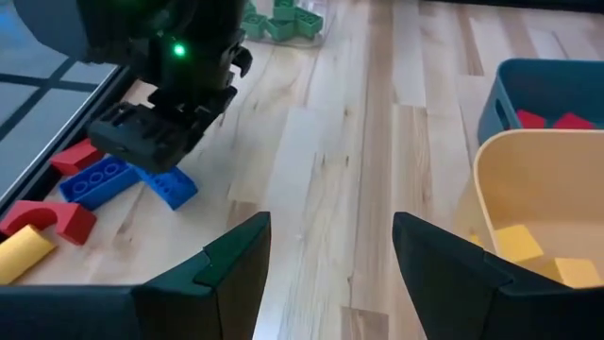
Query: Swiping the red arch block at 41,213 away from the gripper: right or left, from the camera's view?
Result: Left
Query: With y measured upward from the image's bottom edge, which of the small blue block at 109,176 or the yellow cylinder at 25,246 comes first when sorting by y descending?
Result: The small blue block
